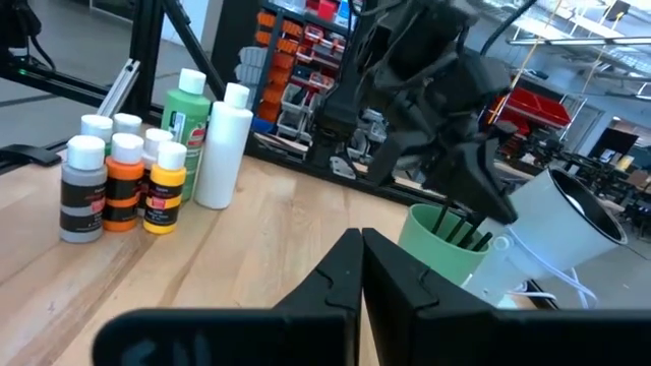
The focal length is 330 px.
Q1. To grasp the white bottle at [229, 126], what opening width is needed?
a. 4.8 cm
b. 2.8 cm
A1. a. 4.8 cm

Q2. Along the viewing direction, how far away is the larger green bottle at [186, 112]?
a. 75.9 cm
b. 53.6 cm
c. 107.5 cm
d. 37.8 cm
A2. d. 37.8 cm

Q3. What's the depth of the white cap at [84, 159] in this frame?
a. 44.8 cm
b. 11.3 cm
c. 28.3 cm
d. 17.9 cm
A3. c. 28.3 cm

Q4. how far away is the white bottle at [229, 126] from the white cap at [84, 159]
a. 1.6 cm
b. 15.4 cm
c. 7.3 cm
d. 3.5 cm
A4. b. 15.4 cm

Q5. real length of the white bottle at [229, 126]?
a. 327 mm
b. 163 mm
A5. b. 163 mm

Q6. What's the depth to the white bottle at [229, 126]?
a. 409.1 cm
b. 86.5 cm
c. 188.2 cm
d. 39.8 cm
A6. d. 39.8 cm

